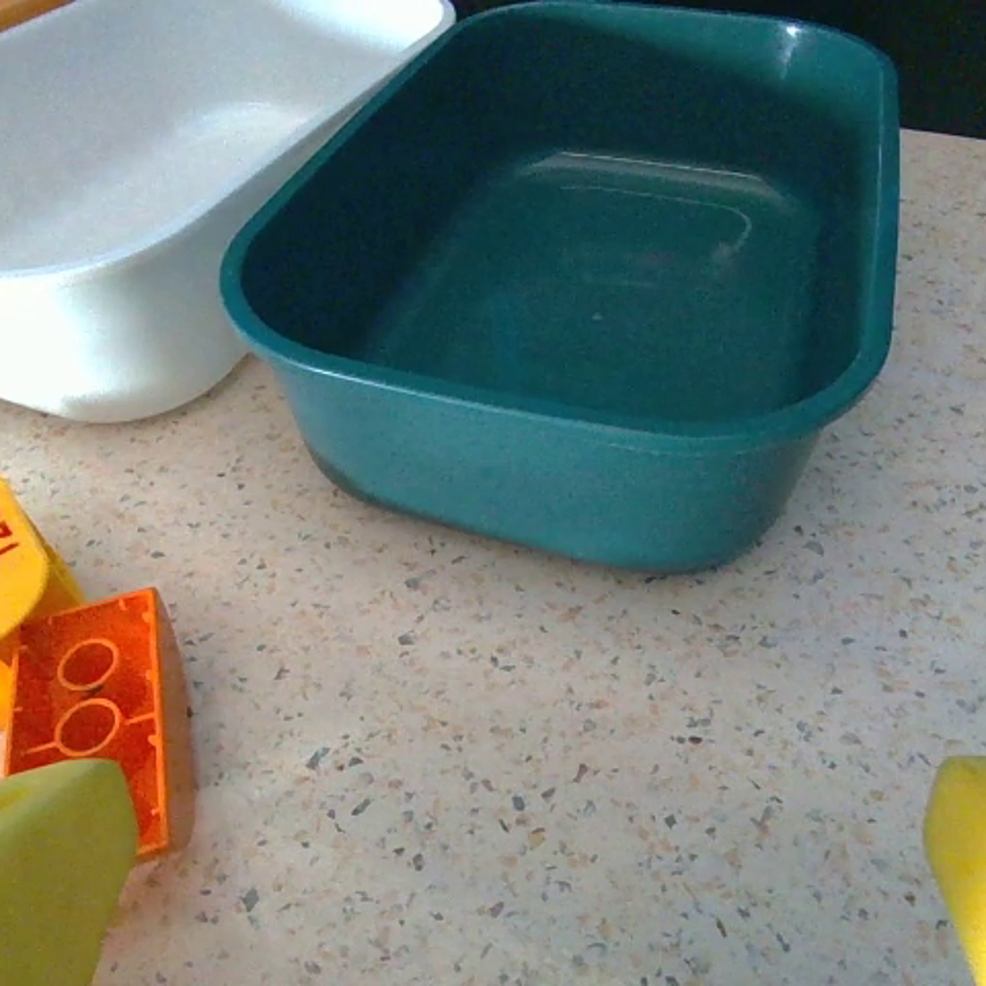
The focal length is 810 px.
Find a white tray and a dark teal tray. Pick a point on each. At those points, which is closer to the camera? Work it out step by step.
White tray: pixel (62, 175), depth ~ 33.7 cm
Dark teal tray: pixel (567, 298), depth ~ 29.4 cm
Depths: 29.4 < 33.7
Closer to the camera: dark teal tray
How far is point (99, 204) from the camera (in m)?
0.342
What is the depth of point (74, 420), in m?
0.252
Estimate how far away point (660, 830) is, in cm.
17.3
